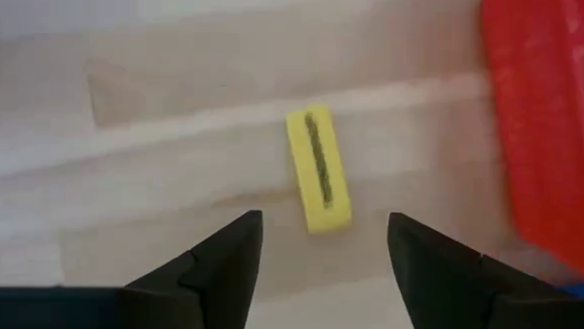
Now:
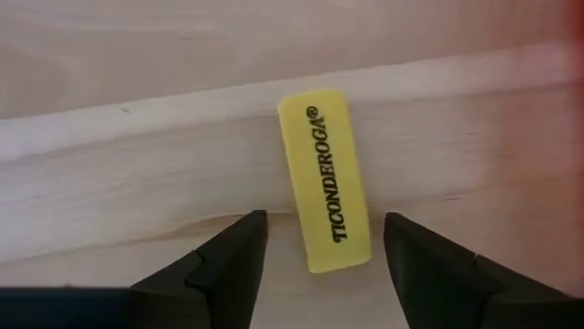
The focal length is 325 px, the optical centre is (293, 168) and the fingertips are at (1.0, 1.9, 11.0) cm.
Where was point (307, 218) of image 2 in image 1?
[306, 194]
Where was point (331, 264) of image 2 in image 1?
[323, 226]
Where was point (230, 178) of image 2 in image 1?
[252, 166]
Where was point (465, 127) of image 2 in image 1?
[410, 130]
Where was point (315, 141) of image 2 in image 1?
[310, 141]
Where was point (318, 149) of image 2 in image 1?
[312, 146]
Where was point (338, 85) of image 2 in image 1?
[324, 103]
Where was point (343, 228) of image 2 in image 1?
[330, 197]
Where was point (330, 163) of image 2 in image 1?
[321, 155]
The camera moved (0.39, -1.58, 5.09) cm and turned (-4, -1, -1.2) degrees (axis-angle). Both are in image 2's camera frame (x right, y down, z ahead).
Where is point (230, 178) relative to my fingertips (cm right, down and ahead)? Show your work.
Same point in image 1: (252, 166)
Lens distortion: small
Without the rotation = (252, 166) rotated by (4, 1, 1.2) degrees = (258, 142)
Parallax in y = 142 - 178 = -36 px
Pixels from centre = 142 - 168 = -26 px
Depth = (focal length * move down - pixels from centre * move ahead) / parallax = (325 * (-1.58) - (-26) * 5.09) / (-36) = (-513.5 - (-132.34)) / (-36) = -381.16 / (-36) = 10.6 cm
Right of the camera = (x - centre x) * depth / focal length = (230 - 293) * 10.6 / 325 = -2.1 cm
Down from the camera = (y - centre y) * depth / focal length = (178 - 168) * 10.6 / 325 = 0.3 cm
Offset = (right, down, depth) - fingertips = (-2.1, 0.3, 10.6) - (1.0, 1.9, 11.0) = (-3.1, -1.6, -0.4) cm
If I closed now, would that point be between the fingertips? maybe
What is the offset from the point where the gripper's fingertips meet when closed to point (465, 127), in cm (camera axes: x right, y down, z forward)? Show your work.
Same point in image 1: (410, 130)
Lens distortion: small
Without the rotation = (410, 130) rotated by (4, 1, 1.2) degrees = (419, 109)
Parallax in x = 419 - 465 = -46 px
Pixels from centre = 419 - 293 = 126 px
Depth = (focal length * move right - pixels from centre * move ahead) / parallax = (325 * 0.39 - 126 * 5.09) / (-46) = (126.75 - 641.34) / (-46) = -514.59 / (-46) = 11.2 cm
Right of the camera = (x - centre x) * depth / focal length = (465 - 293) * 11.2 / 325 = 5.9 cm
Down from the camera = (y - centre y) * depth / focal length = (127 - 168) * 11.2 / 325 = -1.4 cm
Offset = (right, down, depth) - fingertips = (5.9, -1.4, 11.2) - (1.0, 1.9, 11.0) = (4.9, -3.3, 0.2) cm
If I closed now, would that point be between the fingertips? no
